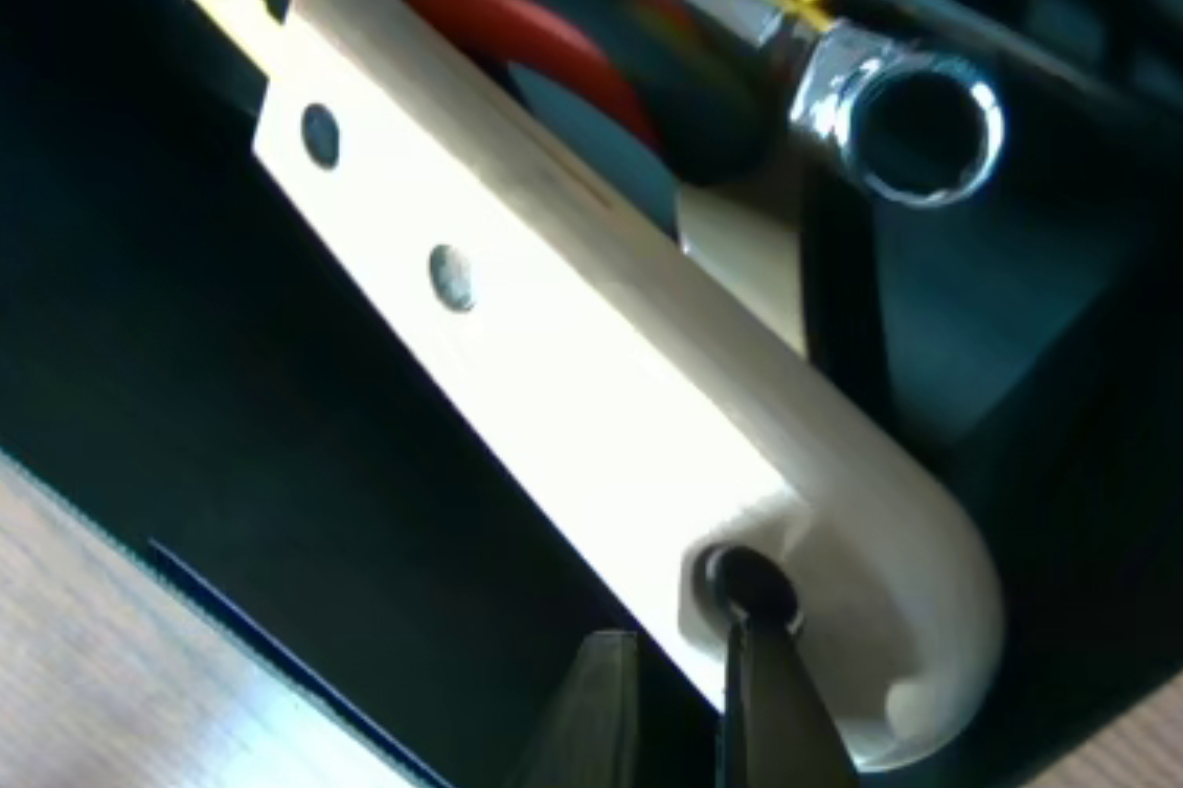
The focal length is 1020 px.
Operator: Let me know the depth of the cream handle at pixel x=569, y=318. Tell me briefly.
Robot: 9.6 cm from the camera.
